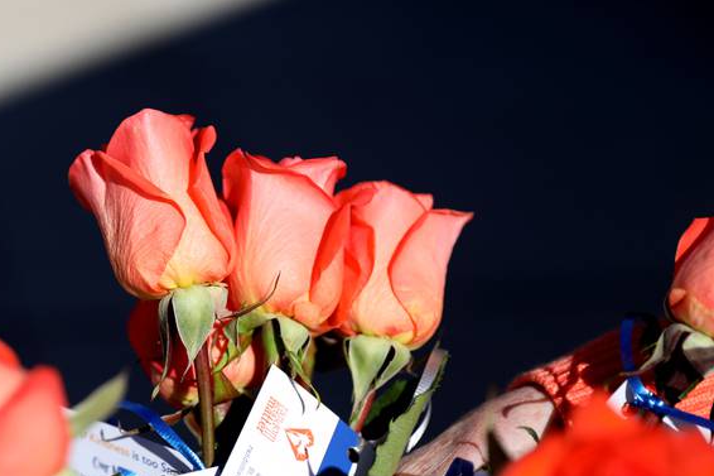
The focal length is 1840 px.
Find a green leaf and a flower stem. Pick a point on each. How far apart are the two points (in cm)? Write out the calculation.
Green leaf: at (394, 447), depth ≈ 63.9 cm
Flower stem: at (206, 402), depth ≈ 63.8 cm
Difference in the image plane ≈ 6.7 cm
Depth difference = 63.9 − 63.8 = 0.1 cm
Distance = √(difference in the image plane² + depth difference²) = √(6.7² + 0.1²) = 6.7 cm
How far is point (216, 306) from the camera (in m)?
0.633
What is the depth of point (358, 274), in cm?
62.7
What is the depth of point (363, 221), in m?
0.625
